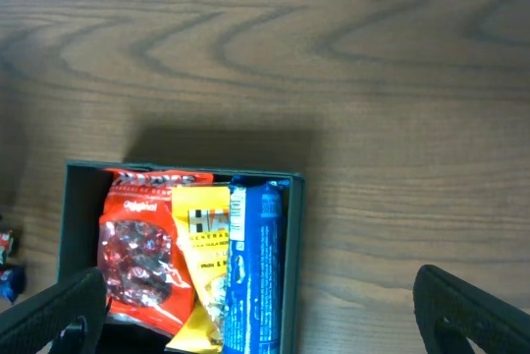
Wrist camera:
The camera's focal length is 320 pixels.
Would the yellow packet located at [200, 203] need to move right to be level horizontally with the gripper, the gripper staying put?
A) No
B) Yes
B)
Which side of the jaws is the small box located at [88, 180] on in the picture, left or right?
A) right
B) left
B)
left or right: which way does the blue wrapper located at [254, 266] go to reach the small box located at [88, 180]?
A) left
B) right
A)
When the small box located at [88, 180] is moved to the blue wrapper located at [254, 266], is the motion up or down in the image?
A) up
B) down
B)
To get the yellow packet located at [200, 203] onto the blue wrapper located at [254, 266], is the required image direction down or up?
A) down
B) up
A)
